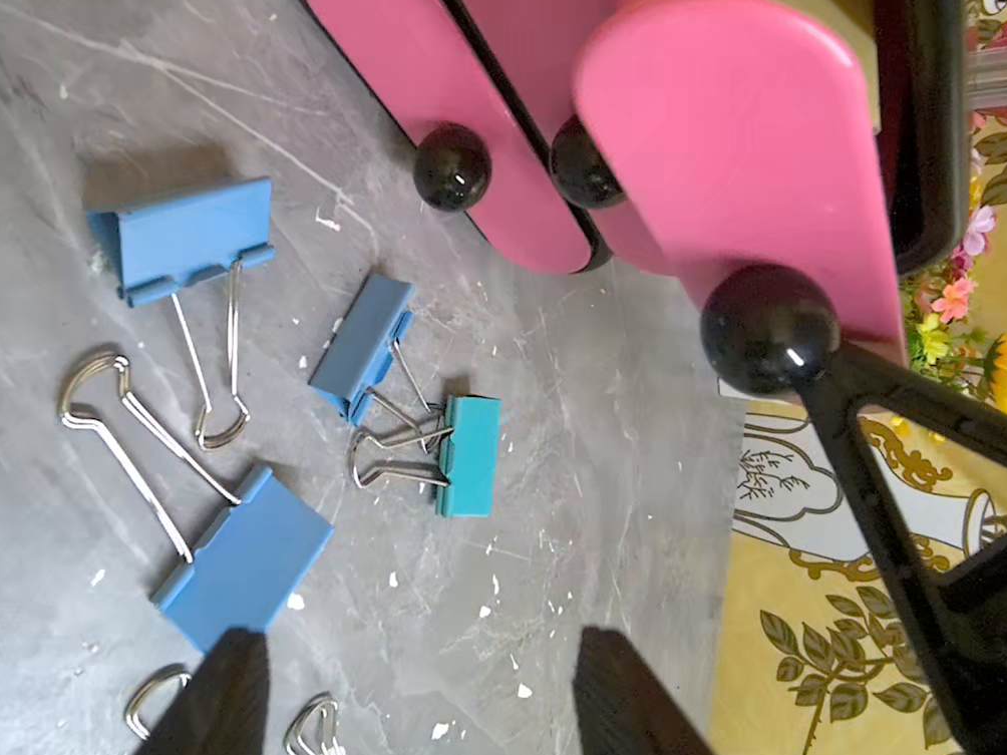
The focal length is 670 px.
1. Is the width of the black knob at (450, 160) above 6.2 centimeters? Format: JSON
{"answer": false}
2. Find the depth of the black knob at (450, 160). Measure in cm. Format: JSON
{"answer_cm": 24.6}
